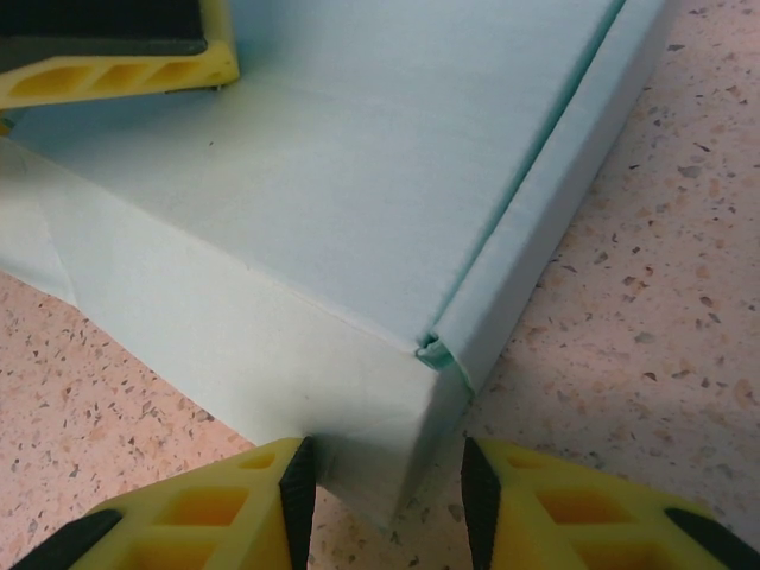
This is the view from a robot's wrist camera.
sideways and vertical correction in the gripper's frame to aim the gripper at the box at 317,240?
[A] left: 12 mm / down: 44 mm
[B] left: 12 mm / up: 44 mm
B
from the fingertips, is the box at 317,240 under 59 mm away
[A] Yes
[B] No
A
